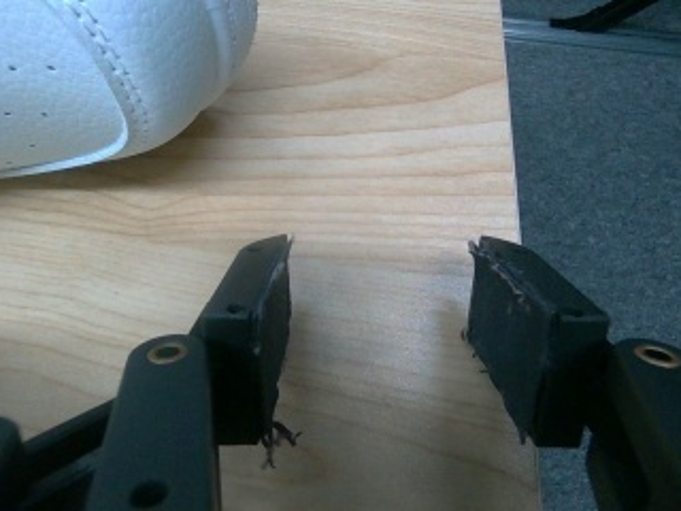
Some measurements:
Depth comparison of pixel column 92, row 152 and pixel column 575, row 62: the farther is pixel column 575, row 62.
Pixel column 294, row 84 is at a depth of 0.153 metres.
Measured point to point, pixel column 135, row 288 and pixel column 369, row 409 are 0.066 metres apart.
